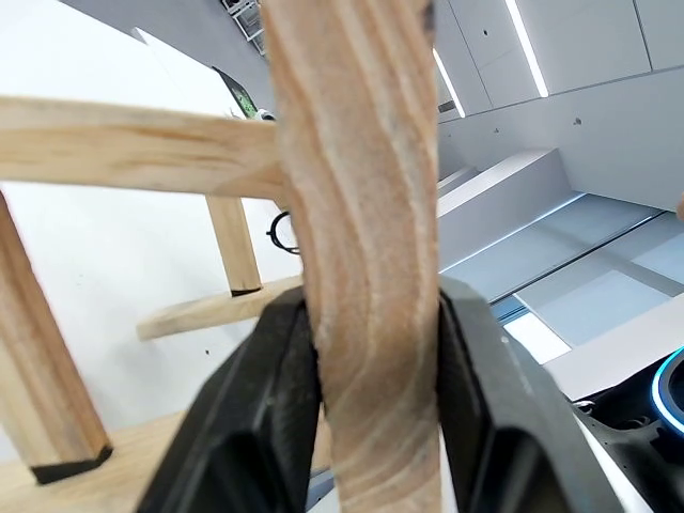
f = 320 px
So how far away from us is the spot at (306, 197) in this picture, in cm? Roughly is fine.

about 6 centimetres

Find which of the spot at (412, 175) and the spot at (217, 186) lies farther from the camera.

the spot at (217, 186)

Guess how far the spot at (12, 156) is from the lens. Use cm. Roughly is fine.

about 8 centimetres

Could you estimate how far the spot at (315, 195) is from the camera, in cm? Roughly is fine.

about 6 centimetres

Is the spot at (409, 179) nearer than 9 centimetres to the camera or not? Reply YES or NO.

YES

